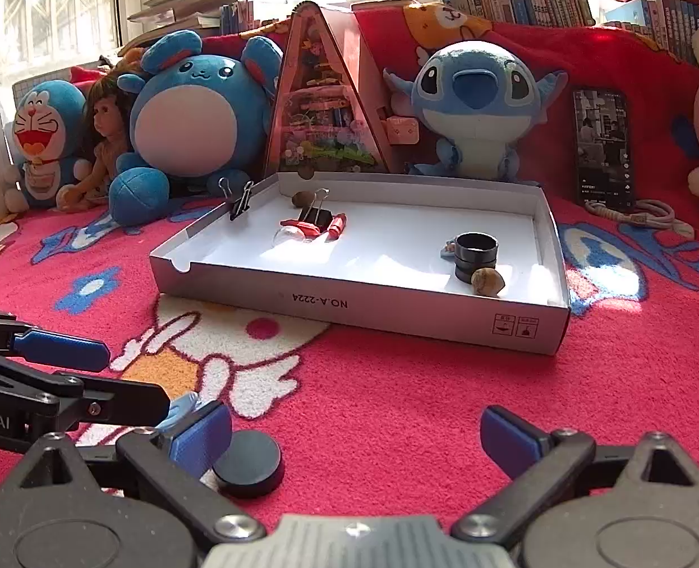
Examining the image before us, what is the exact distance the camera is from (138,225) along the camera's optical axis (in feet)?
1.507

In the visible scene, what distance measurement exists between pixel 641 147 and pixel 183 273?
542 millimetres

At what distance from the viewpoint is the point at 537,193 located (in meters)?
0.387

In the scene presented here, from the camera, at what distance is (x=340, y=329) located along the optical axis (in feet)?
0.870

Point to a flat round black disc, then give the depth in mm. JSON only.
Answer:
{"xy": [247, 463], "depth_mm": 170}

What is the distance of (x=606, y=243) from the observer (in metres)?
0.349

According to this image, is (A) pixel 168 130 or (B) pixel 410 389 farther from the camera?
(A) pixel 168 130

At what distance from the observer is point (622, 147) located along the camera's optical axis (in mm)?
421

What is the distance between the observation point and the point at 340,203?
0.462 m

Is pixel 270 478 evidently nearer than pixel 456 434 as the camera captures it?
Yes

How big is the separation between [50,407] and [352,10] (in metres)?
0.621

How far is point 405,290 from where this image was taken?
23.9 centimetres

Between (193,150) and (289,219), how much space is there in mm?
190

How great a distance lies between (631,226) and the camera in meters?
0.379

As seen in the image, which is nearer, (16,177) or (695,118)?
(695,118)

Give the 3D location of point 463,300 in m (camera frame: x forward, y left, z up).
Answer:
(0.230, -0.064, -0.009)

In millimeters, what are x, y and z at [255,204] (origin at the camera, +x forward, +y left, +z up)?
(443, 102, 87)

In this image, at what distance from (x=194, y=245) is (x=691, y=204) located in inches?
22.52
